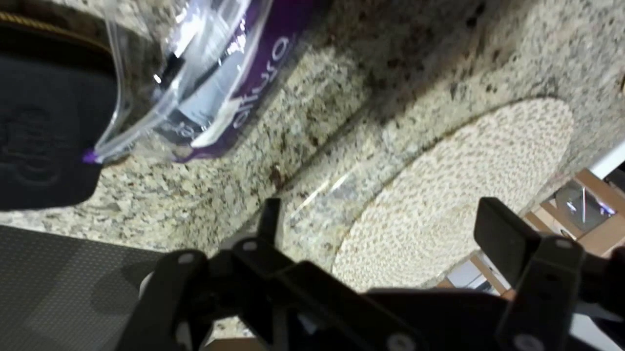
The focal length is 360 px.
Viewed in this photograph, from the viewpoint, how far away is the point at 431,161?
352mm

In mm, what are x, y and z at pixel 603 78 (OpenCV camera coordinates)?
(321, -109, 398)

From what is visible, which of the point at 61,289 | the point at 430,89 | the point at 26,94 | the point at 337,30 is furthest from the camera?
the point at 61,289

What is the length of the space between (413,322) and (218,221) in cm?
33.3

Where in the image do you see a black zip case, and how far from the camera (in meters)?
[44,131], 0.237 meters

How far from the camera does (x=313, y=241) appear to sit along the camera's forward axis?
0.364m

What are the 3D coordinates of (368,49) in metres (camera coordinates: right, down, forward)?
(0.051, -0.119, 0.337)

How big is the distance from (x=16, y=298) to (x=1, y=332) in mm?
254

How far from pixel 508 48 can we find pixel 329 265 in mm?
281

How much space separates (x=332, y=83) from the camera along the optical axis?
35.4 cm

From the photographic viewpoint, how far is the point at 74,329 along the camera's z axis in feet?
6.061

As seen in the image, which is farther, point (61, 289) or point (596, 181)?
point (61, 289)

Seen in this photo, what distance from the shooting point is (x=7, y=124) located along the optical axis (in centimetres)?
22.5

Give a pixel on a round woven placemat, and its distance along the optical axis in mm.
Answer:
(439,210), 443 mm

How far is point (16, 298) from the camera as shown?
1545 millimetres

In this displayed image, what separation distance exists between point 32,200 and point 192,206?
169 millimetres

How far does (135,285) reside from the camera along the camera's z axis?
1.850m

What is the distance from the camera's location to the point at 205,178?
39.9 centimetres

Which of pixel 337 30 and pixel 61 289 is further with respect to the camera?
pixel 61 289
